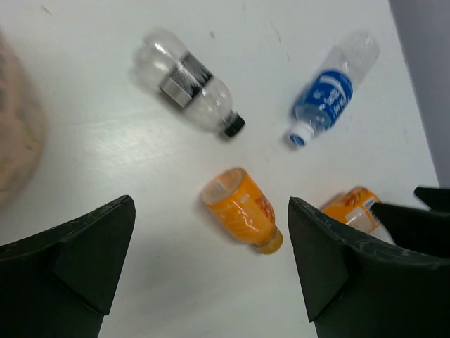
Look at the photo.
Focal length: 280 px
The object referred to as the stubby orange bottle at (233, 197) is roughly 12.1 cm long.
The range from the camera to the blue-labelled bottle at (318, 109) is 38.0 cm.
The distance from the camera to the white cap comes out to 38.1 cm.
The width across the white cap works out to 2.9 cm.
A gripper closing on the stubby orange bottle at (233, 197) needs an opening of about 6.0 cm.
